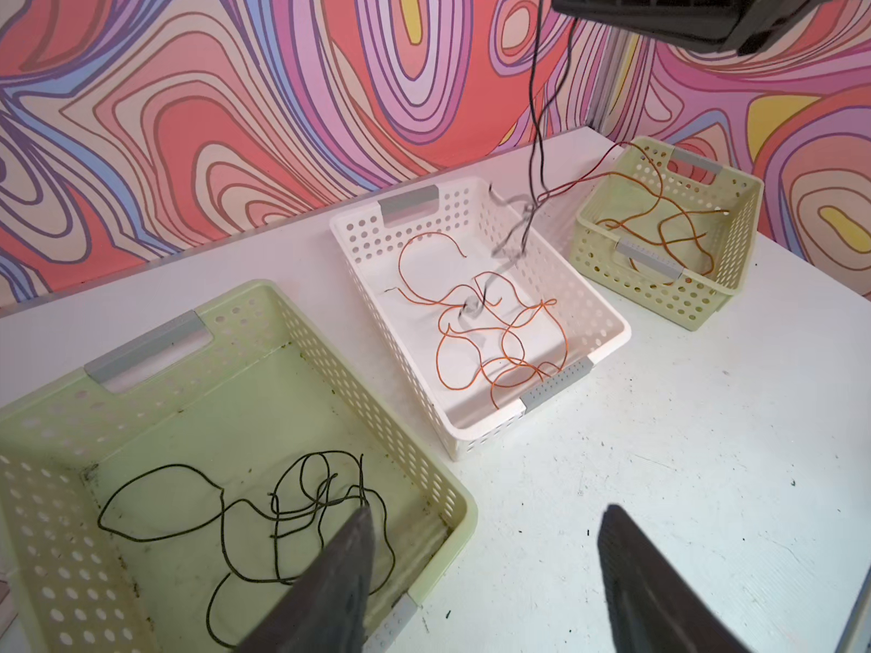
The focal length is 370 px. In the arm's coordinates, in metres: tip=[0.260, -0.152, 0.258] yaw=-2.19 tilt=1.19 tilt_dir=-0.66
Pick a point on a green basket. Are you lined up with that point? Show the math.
Green basket: at (232, 390)
Spot straight below the gripper: (452, 621)
Error right in the picture ≈ -0.230 m
Error up in the picture ≈ 0.173 m
Picture right, in the arm's axes = (cos(yaw), sin(yaw)) = (cos(-2.19), sin(-2.19)) = (-0.580, -0.814)
Picture up, in the arm's axes = (-sin(yaw), cos(yaw)) = (0.814, -0.580)
Move = error right × picture right + error up × picture up = -0.230 × (-0.580, -0.814) + 0.173 × (0.814, -0.580) = (0.274, 0.087) m
New position = tip + move = (0.260, -0.152) + (0.274, 0.087) = (0.534, -0.065) m
Length of the move = √(0.274² + 0.087²) = 0.287 m
Lined up (within 0.02 m)? 0.287 ≥ 0.02, so no
